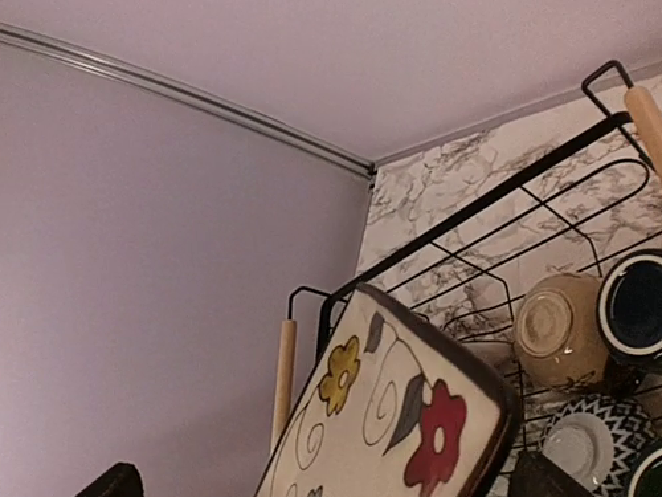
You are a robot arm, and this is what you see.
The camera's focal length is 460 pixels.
<question>Measure how far the surface at (355, 90) and the surface at (276, 484) are from each other. I need it in centimeters.</question>
<answer>56.6</answer>
<question>Measure the straight-line distance from the surface at (114, 407) to the surface at (497, 121). I need it in centimeters.</question>
<answer>73.9</answer>
<question>What's the 3D distance the surface at (573, 89) to the surface at (17, 391)? I need it in centimeters.</question>
<answer>90.8</answer>
<question>If I'm looking through this camera, how far away is the surface at (355, 90)? I need it in centimeters.</question>
<answer>66.9</answer>
<question>Depth of the surface at (497, 121) from the viewer? I need it in centimeters.</question>
<answer>61.0</answer>
<question>Compared to the surface at (389, 396), how much farther from the lens is the surface at (17, 391)? I need it in centimeters.</question>
<answer>40.6</answer>
<question>Would the surface at (276, 484) be farther from the viewpoint than the surface at (114, 407)? Write 1 for yes and 0 for no.</question>
<answer>0</answer>
